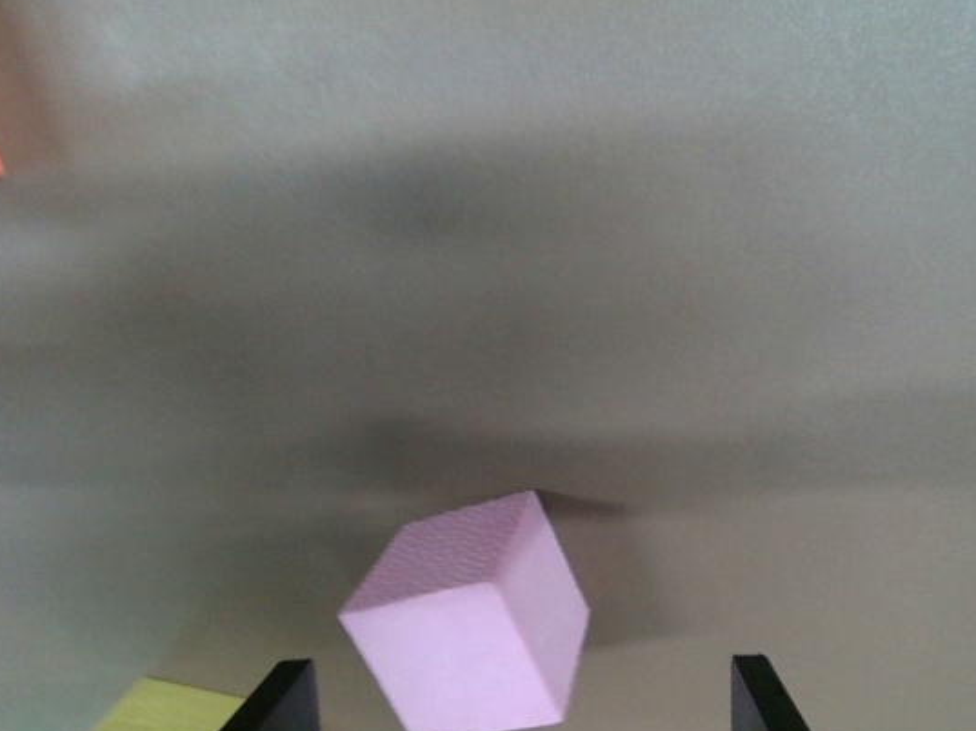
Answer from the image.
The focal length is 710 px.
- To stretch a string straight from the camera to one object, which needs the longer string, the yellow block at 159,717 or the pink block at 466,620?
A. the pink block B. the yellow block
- B
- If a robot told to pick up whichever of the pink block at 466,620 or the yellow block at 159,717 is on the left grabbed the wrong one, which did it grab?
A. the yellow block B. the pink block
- B
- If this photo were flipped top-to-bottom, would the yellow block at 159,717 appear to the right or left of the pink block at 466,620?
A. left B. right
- A
